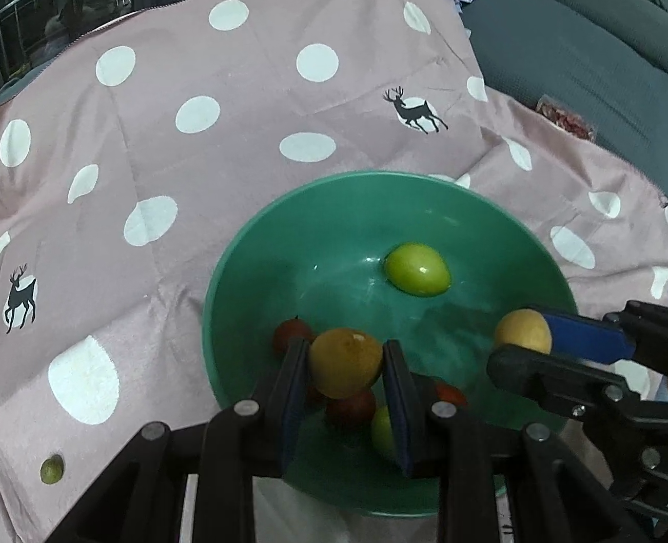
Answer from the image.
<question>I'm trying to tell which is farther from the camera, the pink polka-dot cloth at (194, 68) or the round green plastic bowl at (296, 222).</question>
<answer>The farther one is the pink polka-dot cloth.</answer>
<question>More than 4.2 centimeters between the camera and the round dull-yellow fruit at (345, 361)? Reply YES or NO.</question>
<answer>YES.</answer>
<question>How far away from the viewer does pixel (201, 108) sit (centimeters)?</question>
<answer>Looks like 38.9 centimeters.</answer>
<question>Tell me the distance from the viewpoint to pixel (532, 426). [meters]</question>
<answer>0.063 meters.</answer>
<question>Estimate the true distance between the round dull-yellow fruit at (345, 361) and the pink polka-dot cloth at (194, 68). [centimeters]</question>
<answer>The distance is about 49.1 centimeters.</answer>
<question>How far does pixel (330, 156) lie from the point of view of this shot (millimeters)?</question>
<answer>Looks like 351 millimeters.</answer>
